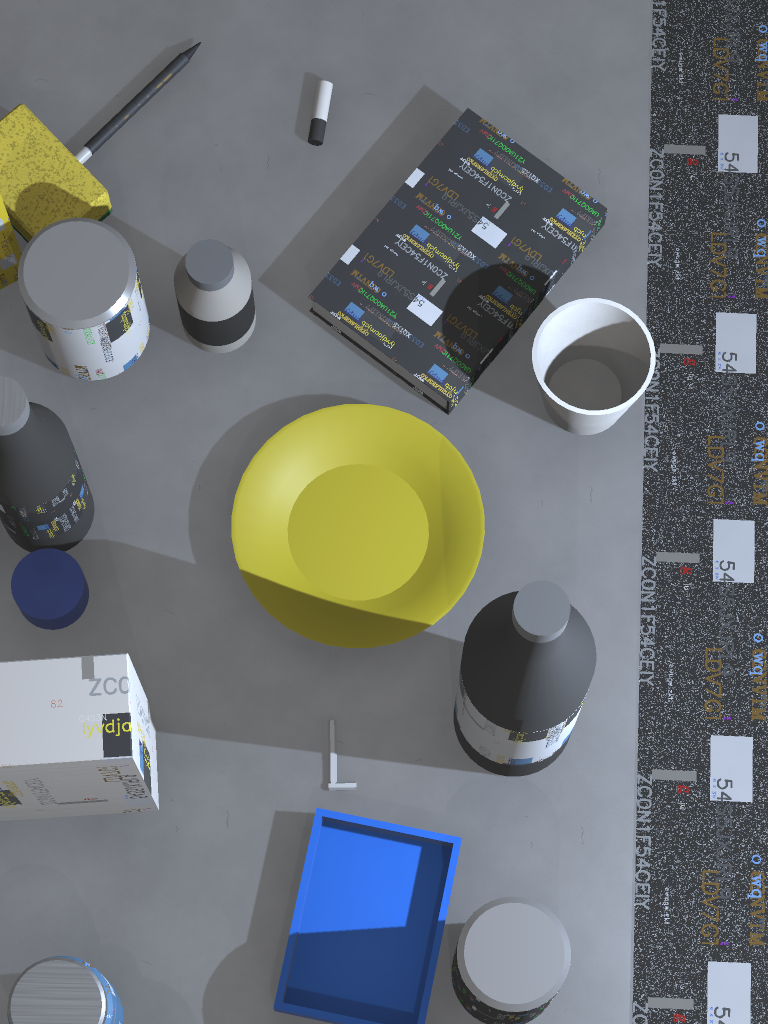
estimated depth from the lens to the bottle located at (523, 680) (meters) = 1.46
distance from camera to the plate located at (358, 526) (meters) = 1.71
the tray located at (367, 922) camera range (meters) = 1.64
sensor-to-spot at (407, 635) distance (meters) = 1.67
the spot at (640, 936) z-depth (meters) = 2.26
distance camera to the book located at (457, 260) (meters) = 1.73
